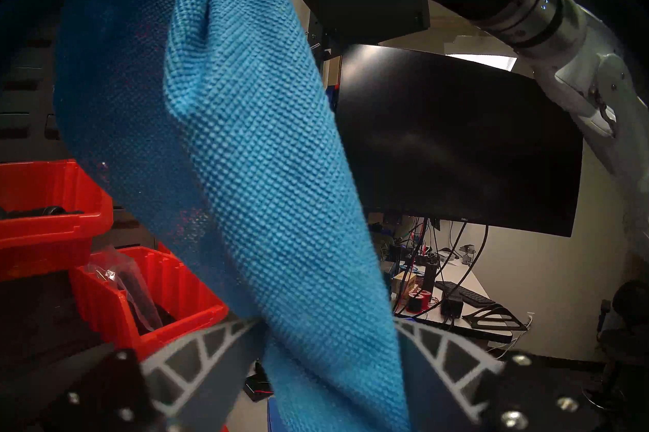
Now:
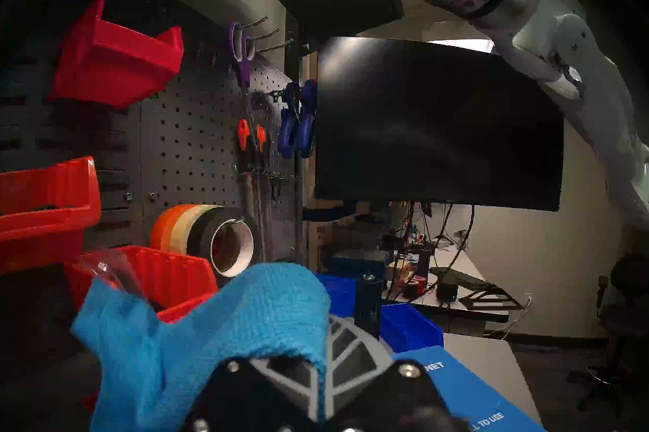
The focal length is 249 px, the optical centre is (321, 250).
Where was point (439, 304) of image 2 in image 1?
[443, 320]
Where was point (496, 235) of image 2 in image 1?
[502, 252]
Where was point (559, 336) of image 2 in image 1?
[557, 358]
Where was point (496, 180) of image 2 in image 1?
[512, 201]
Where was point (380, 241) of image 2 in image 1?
[386, 251]
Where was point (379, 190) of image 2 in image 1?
[393, 203]
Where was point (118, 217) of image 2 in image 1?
[125, 216]
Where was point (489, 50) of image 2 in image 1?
[510, 68]
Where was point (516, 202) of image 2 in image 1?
[530, 226]
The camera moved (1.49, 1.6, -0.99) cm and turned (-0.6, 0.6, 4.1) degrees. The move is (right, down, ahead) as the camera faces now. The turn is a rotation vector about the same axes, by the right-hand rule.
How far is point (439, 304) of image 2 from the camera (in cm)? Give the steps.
In image 1: (443, 320)
Lens distortion: small
With the camera's turn undone = (443, 320) rotated by (0.6, -0.6, -4.1) degrees = (444, 308)
Parallax in x = 444 − 439 = 5 px, too small to triangulate
Depth ≈ 91.9 cm
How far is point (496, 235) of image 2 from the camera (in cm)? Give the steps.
In image 1: (502, 252)
Lens distortion: too large to triangulate
Depth ≈ 208.4 cm
